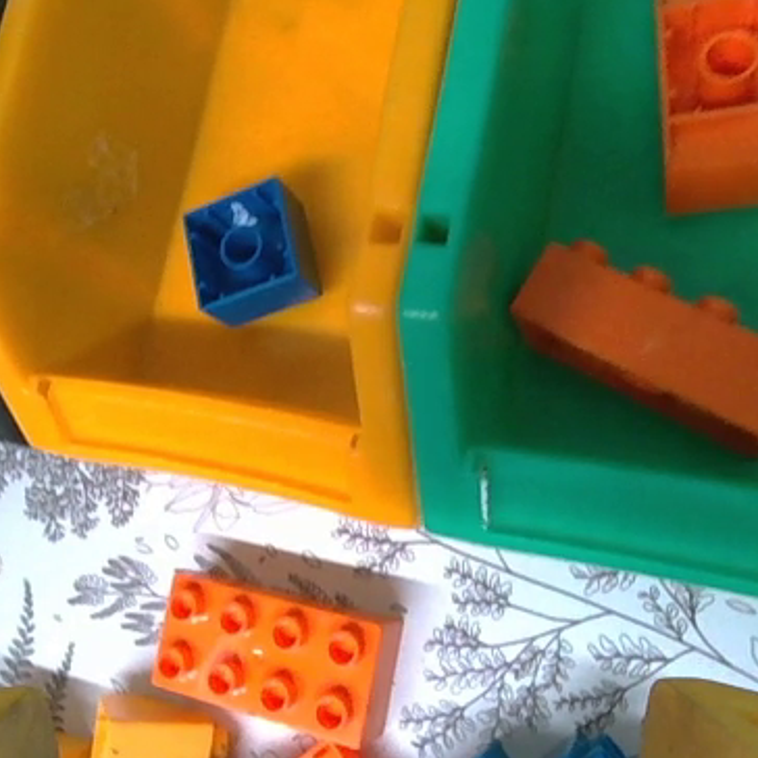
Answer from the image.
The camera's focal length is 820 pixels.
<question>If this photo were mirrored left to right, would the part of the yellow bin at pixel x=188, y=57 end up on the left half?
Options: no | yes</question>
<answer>no</answer>
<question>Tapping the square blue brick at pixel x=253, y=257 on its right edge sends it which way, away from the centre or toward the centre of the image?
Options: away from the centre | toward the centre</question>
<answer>away from the centre</answer>
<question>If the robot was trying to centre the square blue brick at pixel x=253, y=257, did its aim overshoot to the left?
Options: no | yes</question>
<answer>no</answer>
